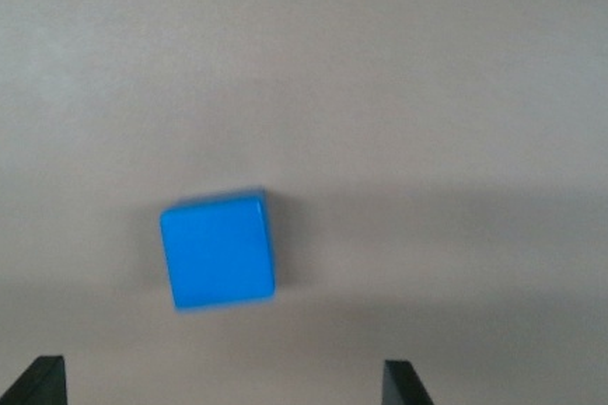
The horizontal offset in the image from the tool tip to the blue block is 1.1 cm left.
The along-axis distance from the fingertips to the blue block works out to 9.4 cm.
